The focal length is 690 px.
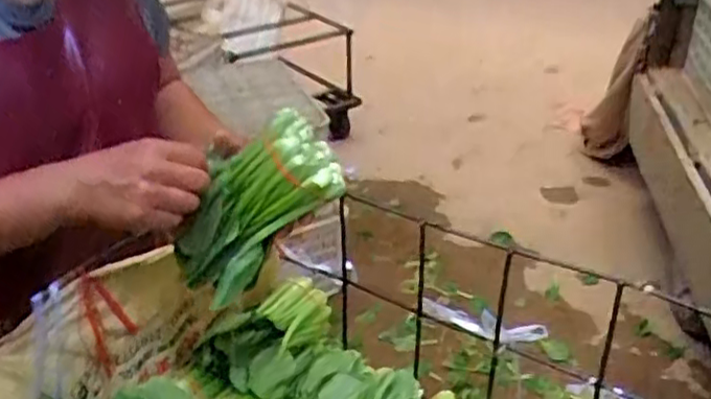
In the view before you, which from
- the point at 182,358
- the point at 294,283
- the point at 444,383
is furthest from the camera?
the point at 444,383

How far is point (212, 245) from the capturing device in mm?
723

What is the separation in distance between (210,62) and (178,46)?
0.154 metres

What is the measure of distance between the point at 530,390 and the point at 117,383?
1393 millimetres

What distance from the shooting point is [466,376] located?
210.1 centimetres

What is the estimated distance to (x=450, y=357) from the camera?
81.59 inches

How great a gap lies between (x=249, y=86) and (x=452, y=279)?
114.6cm

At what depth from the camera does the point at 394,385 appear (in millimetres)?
861

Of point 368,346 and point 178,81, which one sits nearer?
point 178,81

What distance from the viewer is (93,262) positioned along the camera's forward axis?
826mm

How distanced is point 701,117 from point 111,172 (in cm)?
204.3

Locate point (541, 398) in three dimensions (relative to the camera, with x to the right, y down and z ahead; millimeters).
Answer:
(532, 571, 1976)

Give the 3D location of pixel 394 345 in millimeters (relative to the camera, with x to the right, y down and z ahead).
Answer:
(126, 469, 2219)

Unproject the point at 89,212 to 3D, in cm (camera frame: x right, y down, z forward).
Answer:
(-25.0, 1.2, 64.7)

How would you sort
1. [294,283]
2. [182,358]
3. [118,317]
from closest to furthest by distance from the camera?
1. [118,317]
2. [182,358]
3. [294,283]

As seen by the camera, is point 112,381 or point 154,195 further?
point 112,381

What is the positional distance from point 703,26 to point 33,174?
2212 mm

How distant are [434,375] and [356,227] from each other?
69.8 cm

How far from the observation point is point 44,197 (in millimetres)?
655

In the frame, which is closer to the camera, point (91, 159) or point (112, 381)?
point (91, 159)

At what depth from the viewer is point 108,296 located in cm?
79.9

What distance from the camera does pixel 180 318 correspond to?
3.036 feet

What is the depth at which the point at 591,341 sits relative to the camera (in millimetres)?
2327
